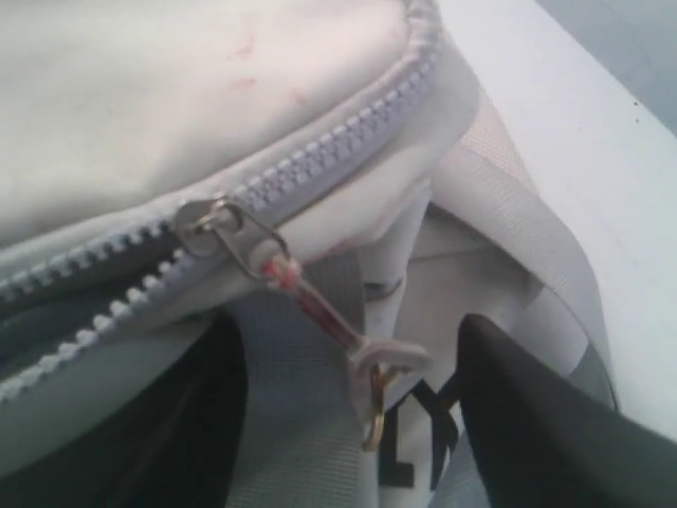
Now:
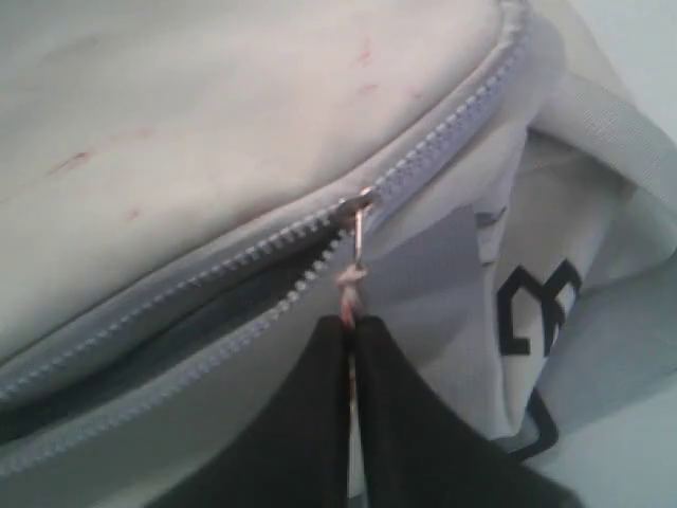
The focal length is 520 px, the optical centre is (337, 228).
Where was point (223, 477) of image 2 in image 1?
on the gripper
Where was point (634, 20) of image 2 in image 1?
[544, 128]
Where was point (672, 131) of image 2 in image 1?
[577, 238]
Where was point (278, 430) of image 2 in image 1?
on the gripper
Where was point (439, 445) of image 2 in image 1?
on the gripper
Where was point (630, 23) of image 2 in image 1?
[541, 130]
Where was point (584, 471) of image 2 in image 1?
out of view
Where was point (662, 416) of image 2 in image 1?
out of view
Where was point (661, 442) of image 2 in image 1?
out of view
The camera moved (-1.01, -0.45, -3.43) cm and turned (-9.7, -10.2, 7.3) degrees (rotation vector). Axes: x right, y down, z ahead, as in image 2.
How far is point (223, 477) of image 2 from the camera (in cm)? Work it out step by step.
In image 1: it moves with the camera, so can't triangulate
Depth ≈ 6.3 cm
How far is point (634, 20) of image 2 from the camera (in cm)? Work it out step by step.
In image 1: (544, 128)
Lens distortion: small
Without the rotation = (544, 128) rotated by (9.7, 10.2, -7.3) degrees = (653, -19)
Disparity in y = -19 − 20 = -39 px
Pixels from centre = -19 − 228 = -247 px
Depth = (focal length × move down − pixels from centre × move ahead) / disparity = (520 × (-0.45) − (-247) × (-3.43)) / (-39) = (-234 − 847.21) / (-39) = -1081.21 / (-39) = 27.7 cm
